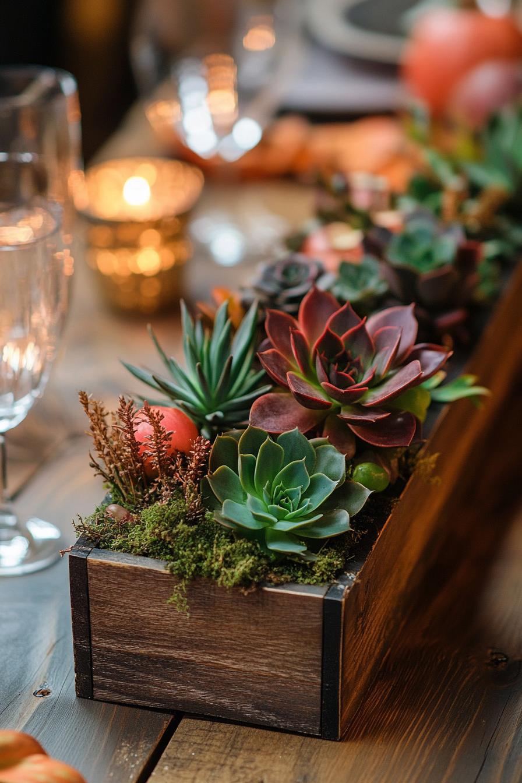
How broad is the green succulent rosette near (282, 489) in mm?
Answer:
75
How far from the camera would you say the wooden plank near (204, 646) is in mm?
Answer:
695
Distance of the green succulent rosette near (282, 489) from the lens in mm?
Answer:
690
